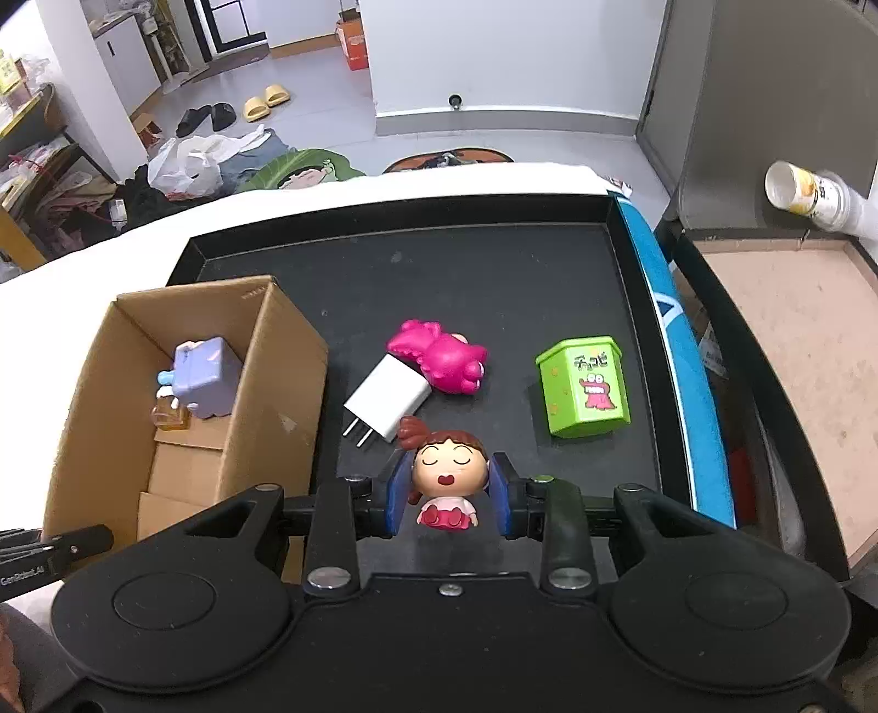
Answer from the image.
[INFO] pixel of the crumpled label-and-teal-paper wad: Not visible.
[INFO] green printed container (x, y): (585, 387)
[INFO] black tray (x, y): (439, 264)
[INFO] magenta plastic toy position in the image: (439, 357)
